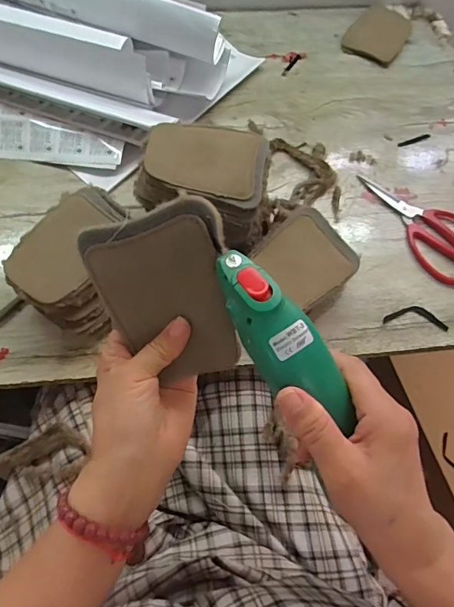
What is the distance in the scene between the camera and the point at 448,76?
71.5 cm

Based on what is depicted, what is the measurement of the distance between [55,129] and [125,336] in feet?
1.282

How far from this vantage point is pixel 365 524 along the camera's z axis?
0.255 meters

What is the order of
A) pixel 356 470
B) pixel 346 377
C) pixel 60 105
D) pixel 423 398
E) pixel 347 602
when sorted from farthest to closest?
pixel 423 398, pixel 60 105, pixel 347 602, pixel 346 377, pixel 356 470

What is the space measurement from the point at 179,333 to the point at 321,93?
53.7cm

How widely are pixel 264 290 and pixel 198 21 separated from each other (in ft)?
1.523

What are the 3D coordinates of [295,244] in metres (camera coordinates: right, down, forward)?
(0.076, -0.065, 0.491)

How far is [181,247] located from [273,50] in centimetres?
56.8

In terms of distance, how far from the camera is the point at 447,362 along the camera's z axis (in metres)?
0.916

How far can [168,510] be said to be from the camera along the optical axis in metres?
0.468

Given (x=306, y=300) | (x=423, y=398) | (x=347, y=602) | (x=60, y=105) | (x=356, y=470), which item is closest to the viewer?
(x=356, y=470)

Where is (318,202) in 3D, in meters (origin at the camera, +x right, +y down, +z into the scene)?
(0.121, -0.134, 0.592)

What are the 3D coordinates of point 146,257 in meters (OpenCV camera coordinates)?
(-0.053, -0.030, 0.293)

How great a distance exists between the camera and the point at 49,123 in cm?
58.4

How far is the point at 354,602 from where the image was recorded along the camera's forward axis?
320 millimetres

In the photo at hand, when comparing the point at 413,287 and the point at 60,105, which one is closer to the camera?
the point at 413,287

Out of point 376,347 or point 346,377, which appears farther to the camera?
point 376,347

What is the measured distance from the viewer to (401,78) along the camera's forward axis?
704 millimetres

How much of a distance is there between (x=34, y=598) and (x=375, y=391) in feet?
0.808

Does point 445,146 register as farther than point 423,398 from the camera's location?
No

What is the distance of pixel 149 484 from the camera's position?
293 mm

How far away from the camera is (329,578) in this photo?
422 mm

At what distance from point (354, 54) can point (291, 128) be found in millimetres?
203
